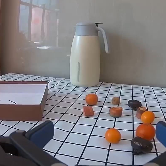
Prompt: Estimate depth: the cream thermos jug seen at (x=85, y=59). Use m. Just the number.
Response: 0.651

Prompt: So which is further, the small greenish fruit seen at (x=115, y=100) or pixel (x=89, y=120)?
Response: small greenish fruit seen at (x=115, y=100)

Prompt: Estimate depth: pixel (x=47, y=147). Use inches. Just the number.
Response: 11.6

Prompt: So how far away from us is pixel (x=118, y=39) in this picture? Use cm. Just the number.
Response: 72.1

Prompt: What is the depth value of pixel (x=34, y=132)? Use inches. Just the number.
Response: 3.9

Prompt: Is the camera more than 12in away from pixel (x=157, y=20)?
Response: yes

